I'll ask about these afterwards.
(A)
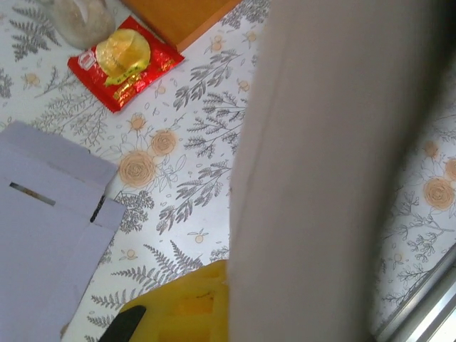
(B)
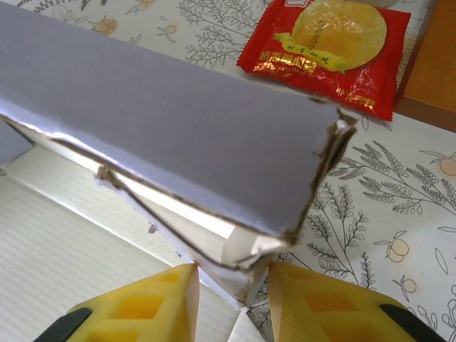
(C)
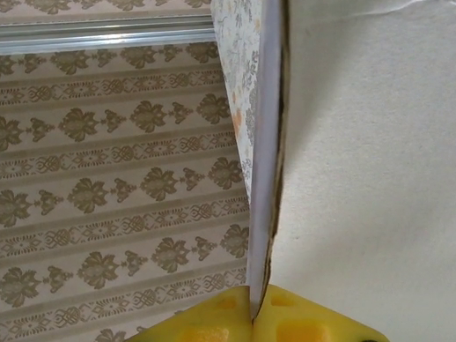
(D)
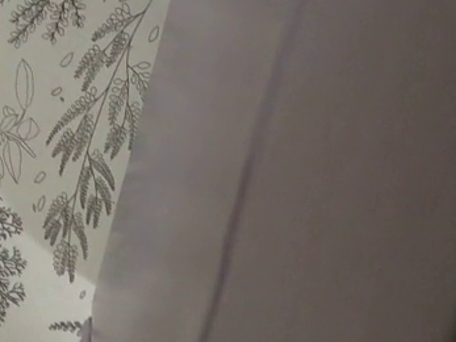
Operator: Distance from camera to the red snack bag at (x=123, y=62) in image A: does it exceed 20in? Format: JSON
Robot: {"value": false}
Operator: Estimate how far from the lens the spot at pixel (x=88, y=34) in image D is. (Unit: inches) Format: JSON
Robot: {"value_in": 8.0}
